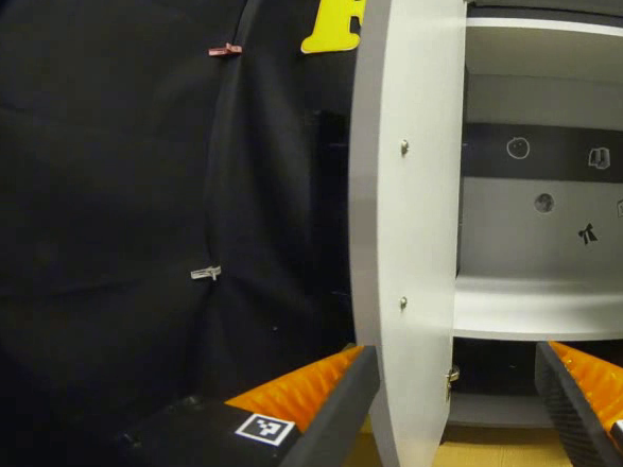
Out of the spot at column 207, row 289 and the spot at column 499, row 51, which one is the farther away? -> the spot at column 207, row 289
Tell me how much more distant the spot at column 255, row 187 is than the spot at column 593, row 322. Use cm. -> roughly 65.8 cm
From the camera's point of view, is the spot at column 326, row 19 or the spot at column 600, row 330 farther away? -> the spot at column 326, row 19
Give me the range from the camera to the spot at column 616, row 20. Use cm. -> roughly 33.5 cm
